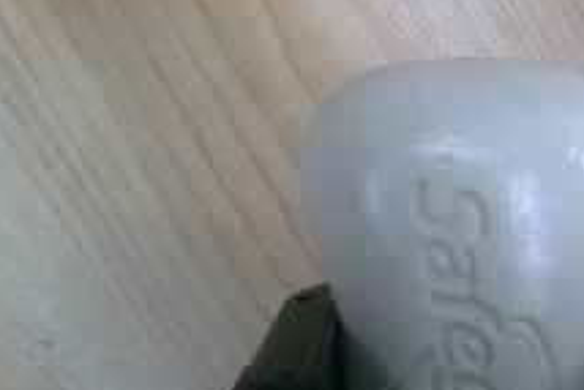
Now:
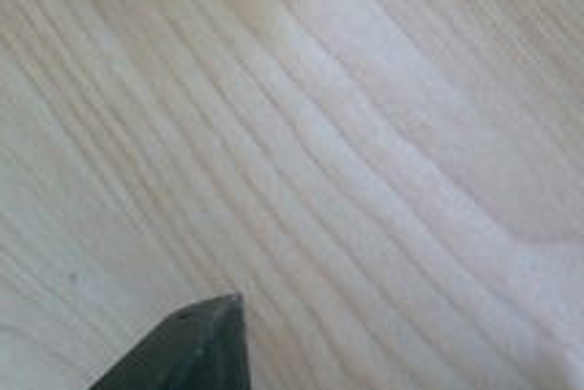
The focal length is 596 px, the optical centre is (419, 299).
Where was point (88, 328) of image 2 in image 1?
out of view
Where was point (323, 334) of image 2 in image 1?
out of view
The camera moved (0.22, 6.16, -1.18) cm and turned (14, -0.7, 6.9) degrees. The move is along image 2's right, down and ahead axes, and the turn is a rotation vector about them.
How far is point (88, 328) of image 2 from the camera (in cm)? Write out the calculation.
Same point in image 1: out of view, so can't triangulate
Estimated depth ≈ 14.7 cm
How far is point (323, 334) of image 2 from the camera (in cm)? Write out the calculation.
Same point in image 1: out of view, so can't triangulate
Estimated depth ≈ 14.7 cm
